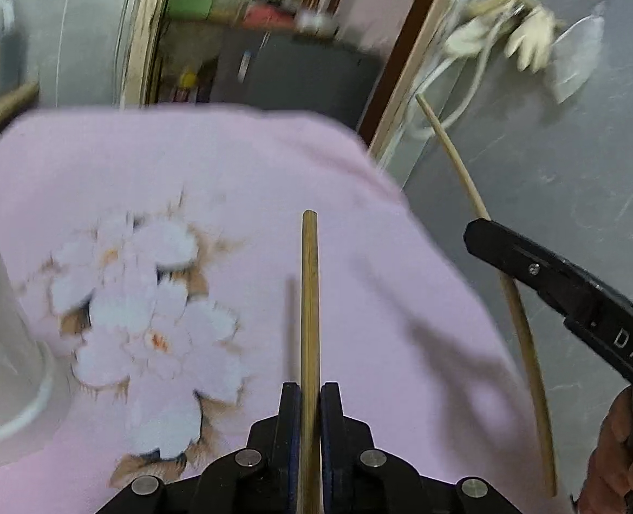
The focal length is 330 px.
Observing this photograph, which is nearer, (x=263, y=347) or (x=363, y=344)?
(x=263, y=347)

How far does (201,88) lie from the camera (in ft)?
5.05

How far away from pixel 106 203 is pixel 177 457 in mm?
202

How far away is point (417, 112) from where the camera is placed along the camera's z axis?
911mm

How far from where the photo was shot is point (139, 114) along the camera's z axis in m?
0.36

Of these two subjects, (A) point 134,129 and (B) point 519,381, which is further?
(A) point 134,129

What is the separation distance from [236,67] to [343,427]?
1.35 meters

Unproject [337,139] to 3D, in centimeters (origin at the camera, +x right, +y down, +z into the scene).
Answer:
(2.9, -15.9, 42.8)

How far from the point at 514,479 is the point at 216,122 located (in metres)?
0.47

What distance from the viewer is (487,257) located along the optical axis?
144 millimetres

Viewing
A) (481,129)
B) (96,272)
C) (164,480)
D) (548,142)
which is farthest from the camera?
(481,129)

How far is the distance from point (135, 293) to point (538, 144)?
2.820 ft

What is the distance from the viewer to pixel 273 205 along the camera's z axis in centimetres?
29.0

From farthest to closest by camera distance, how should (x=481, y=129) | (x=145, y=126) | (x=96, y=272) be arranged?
1. (x=481, y=129)
2. (x=145, y=126)
3. (x=96, y=272)

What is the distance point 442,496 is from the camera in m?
0.06

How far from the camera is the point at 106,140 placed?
29.3 cm

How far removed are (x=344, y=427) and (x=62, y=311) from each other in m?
0.16

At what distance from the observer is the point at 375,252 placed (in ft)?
0.92

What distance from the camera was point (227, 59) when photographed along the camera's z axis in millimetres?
1197

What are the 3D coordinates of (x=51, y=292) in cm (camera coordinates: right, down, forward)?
(-15.8, 1.4, 15.1)

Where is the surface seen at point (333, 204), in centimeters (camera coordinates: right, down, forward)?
(1.6, -5.1, 31.9)

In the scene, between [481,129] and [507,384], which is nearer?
[507,384]

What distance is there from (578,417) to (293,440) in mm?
838
